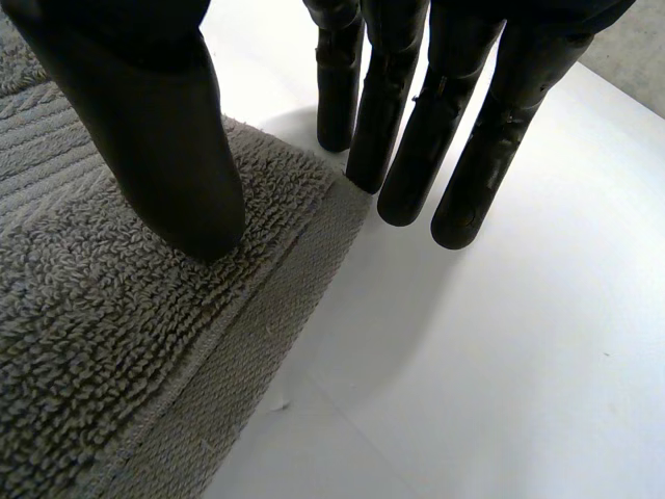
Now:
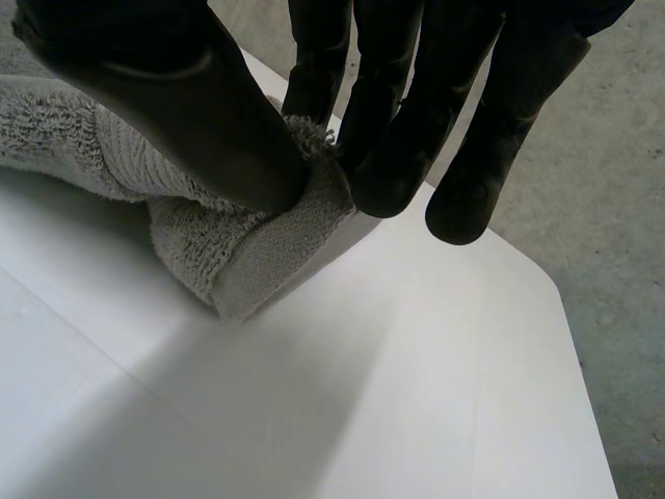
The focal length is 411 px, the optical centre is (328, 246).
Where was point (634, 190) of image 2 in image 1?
out of view
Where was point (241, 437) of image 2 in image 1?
out of view
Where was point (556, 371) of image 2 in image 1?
out of view
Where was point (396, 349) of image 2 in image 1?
out of view
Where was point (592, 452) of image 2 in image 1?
out of view
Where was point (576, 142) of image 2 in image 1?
out of view
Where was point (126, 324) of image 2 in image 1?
[433, 421]
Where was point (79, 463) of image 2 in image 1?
out of view
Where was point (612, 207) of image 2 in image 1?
out of view
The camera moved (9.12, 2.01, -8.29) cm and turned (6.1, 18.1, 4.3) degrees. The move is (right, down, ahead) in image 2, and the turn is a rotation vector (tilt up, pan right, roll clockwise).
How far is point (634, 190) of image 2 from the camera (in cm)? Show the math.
Same point in image 1: out of view, so can't triangulate
Estimated depth ≈ 55.0 cm
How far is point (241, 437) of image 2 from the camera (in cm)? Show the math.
Same point in image 1: out of view, so can't triangulate
Estimated depth ≈ 17.8 cm
